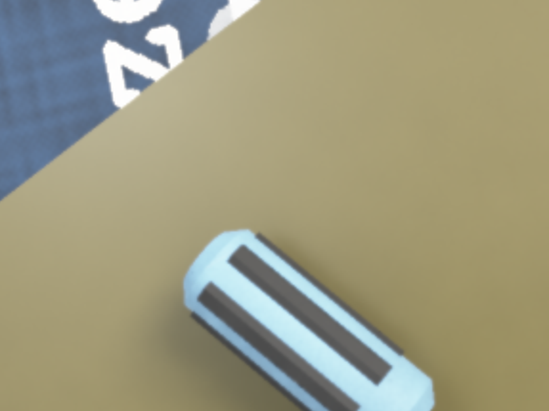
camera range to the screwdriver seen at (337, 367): 18.1 centimetres
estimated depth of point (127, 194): 21.0 centimetres
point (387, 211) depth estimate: 20.0 centimetres
